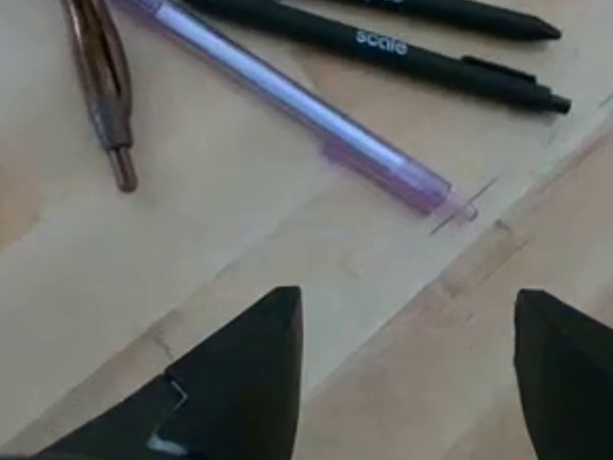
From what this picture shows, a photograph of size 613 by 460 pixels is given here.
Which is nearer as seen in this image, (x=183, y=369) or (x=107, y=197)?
(x=183, y=369)

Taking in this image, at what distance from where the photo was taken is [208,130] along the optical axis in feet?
0.716

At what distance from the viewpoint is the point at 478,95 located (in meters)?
0.241

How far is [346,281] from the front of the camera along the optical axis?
0.724 ft

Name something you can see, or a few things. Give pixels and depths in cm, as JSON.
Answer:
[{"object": "purple pen", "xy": [279, 88], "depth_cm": 22.3}]

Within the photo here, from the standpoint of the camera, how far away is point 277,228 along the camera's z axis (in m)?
0.218

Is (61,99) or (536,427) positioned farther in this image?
(61,99)

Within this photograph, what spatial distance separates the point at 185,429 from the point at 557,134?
217 mm

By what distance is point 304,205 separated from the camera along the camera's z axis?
8.72 inches

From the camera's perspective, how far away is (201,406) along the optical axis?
6.9cm

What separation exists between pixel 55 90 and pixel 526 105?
16.1cm

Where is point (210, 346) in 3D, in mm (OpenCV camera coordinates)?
(-12, 14, 85)

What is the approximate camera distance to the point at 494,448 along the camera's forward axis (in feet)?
0.732

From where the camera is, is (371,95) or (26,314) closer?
(26,314)

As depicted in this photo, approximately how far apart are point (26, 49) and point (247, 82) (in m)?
0.068

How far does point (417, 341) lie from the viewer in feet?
0.732

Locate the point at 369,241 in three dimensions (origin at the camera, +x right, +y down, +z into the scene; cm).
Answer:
(2.1, 0.4, 22.4)
